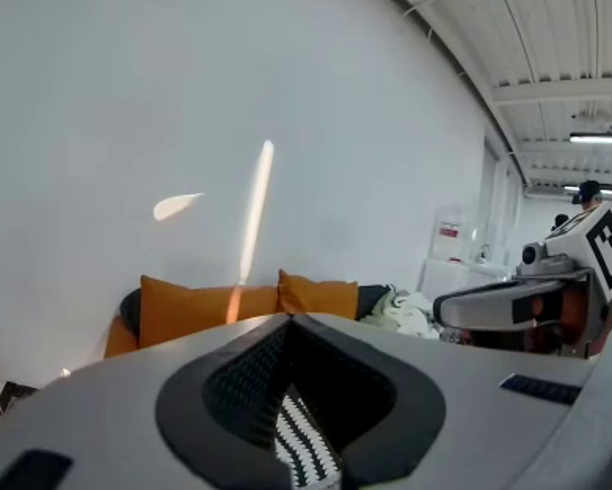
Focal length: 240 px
Is the spot at column 330, row 32 more remote from the camera than the spot at column 377, row 63?
[A] No
[B] Yes
[A] No
Say the depth of the spot at column 102, row 162.
[A] 0.265 m
[B] 0.581 m
[C] 0.055 m
[D] 0.121 m
[B] 0.581 m
Could you figure out which of the spot at column 320, row 341 and the spot at column 437, row 18 is farther away?
[A] the spot at column 320, row 341
[B] the spot at column 437, row 18
[B] the spot at column 437, row 18
